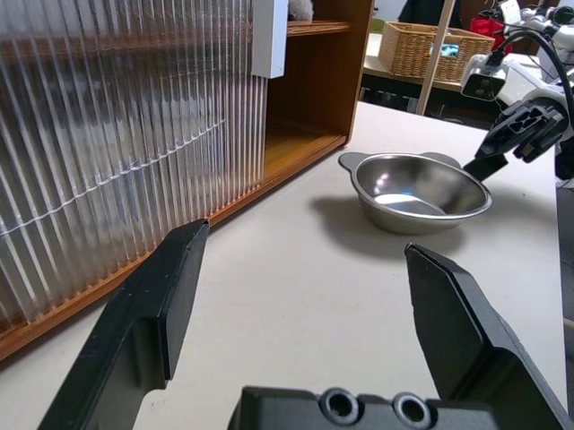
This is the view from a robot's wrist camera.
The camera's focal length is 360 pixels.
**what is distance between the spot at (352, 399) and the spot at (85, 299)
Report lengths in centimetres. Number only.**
22.6

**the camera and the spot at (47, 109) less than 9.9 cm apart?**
no

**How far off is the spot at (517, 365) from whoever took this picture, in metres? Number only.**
0.067

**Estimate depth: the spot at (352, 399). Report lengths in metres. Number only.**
0.060

